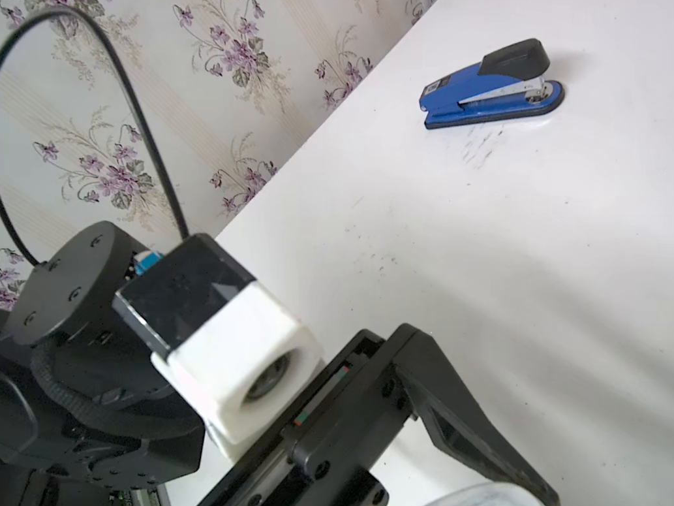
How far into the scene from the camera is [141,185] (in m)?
0.683

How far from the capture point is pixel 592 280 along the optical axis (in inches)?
12.02

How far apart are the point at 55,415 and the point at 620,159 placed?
0.424 meters

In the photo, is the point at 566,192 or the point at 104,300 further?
the point at 566,192

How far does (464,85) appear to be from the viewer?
1.500ft

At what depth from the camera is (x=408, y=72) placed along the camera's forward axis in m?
0.618

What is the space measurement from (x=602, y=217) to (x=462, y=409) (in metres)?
0.249

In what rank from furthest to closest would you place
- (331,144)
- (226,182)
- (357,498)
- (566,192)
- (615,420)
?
(226,182), (331,144), (566,192), (615,420), (357,498)

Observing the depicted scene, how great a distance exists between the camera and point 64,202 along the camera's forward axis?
0.650m

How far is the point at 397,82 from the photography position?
62.0 centimetres

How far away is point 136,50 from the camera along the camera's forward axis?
62.6 centimetres

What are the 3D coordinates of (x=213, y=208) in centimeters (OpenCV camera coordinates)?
(-18.5, -6.2, 74.1)

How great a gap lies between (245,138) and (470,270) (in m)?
0.465

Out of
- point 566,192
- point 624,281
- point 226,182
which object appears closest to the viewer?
point 624,281

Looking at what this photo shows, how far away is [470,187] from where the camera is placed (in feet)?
1.413

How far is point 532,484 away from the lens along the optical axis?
0.140 metres

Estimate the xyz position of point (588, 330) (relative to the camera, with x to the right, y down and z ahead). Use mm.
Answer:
(181, 52, 287)

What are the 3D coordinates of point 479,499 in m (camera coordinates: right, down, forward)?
(0.045, 0.072, 0.128)

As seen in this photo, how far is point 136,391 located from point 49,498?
27.5 centimetres

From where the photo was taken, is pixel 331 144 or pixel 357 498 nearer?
pixel 357 498

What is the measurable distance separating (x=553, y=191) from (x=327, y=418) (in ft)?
0.982

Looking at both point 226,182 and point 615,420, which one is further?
point 226,182

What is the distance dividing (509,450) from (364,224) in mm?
358
